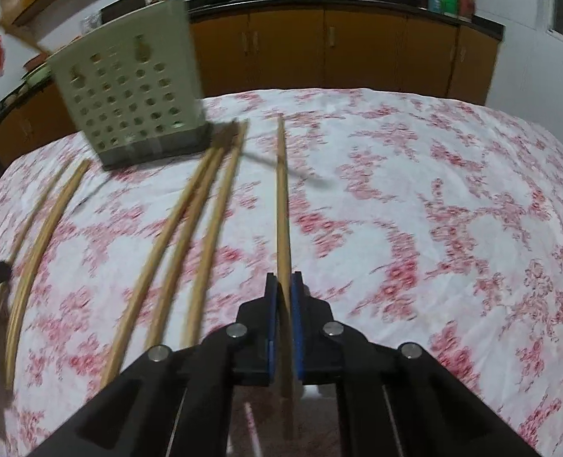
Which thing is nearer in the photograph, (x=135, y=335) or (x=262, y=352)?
(x=262, y=352)

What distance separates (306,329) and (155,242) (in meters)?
0.127

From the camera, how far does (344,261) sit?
0.145 meters

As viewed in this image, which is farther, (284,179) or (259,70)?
(259,70)

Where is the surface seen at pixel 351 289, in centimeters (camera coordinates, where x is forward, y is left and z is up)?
(13.3, -3.8, -3.4)

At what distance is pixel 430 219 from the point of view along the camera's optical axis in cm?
16.0

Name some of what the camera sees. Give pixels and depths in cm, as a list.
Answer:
- pale perforated utensil holder (128, 102): 17.4 cm

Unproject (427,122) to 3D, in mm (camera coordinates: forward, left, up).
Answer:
(252, -177, 127)

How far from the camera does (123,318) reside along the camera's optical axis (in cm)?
12.5

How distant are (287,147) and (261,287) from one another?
5.33 inches

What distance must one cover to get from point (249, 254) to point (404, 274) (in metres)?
0.094

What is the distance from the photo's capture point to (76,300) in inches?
5.20

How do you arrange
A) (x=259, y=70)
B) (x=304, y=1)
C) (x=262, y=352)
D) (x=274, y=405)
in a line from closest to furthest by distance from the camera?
(x=262, y=352) < (x=274, y=405) < (x=304, y=1) < (x=259, y=70)

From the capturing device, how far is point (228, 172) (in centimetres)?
19.9

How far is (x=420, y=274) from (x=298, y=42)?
4.365ft

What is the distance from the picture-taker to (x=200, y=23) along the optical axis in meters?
0.920

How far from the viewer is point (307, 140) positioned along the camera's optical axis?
8.93 inches

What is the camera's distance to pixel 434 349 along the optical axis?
0.345 feet
